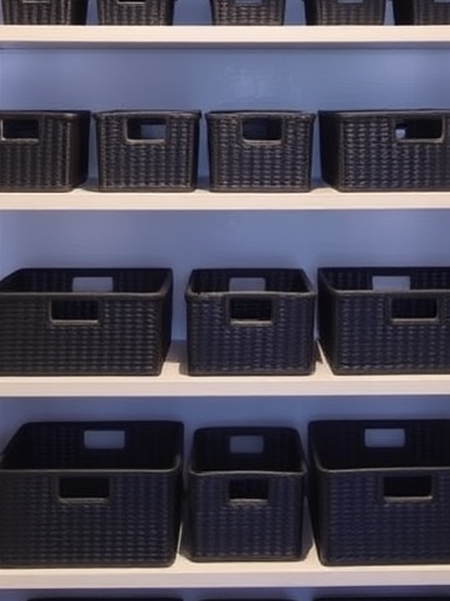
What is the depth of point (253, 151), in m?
2.518
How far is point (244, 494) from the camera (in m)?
2.496
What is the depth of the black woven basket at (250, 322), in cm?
250.0
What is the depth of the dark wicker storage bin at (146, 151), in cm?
251.6
